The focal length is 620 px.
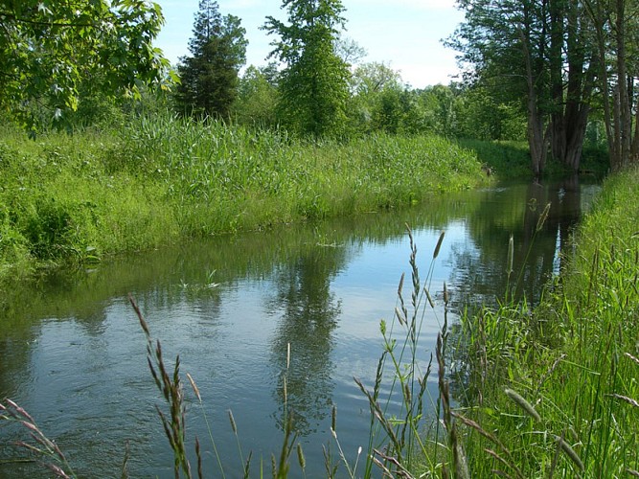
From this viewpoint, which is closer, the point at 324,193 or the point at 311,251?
the point at 311,251

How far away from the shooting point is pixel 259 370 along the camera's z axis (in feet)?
18.0

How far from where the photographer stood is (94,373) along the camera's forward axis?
5305 millimetres

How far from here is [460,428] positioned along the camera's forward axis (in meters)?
3.25

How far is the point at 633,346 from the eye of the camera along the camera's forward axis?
3.55 m

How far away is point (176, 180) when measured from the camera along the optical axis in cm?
1280

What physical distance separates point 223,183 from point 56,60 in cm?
553

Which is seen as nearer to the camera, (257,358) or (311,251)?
(257,358)

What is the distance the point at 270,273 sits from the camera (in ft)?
30.8

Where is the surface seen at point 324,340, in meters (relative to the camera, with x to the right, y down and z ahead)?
(0.05, 1.03, 6.32)

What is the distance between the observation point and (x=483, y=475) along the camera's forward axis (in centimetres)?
259

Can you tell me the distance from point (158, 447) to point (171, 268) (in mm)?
5657

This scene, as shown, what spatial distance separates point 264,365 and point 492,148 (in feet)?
112

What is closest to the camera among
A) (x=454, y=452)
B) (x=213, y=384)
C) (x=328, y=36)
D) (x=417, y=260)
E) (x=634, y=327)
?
(x=454, y=452)

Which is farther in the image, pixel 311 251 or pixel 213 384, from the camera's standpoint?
pixel 311 251

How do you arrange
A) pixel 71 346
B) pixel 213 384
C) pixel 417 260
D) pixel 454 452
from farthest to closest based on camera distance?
1. pixel 417 260
2. pixel 71 346
3. pixel 213 384
4. pixel 454 452

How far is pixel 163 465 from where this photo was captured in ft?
12.7

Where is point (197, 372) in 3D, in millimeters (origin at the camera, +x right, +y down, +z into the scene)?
(-1049, 1144, 5348)

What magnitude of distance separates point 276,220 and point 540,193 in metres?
13.8

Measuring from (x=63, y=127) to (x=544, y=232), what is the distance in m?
10.2

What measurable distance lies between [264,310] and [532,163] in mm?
31906

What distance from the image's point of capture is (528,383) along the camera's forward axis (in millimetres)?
3361

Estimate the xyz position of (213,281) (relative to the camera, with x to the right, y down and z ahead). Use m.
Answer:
(-1.50, 0.59, 8.77)
